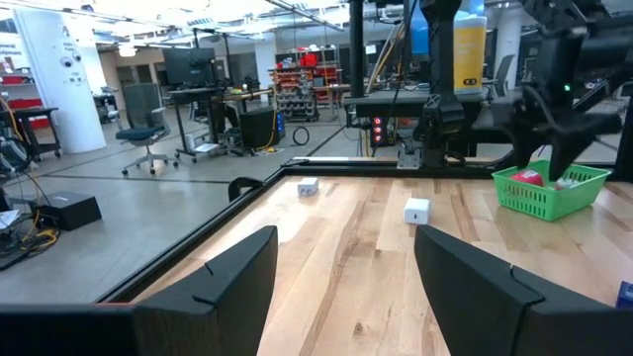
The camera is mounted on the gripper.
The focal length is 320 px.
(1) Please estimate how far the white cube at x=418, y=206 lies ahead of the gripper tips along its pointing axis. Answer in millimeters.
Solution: The white cube at x=418, y=206: 380 millimeters.
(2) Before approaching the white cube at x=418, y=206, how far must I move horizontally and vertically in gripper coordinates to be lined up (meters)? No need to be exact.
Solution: It's 0.15 meters right and 0.16 meters down.
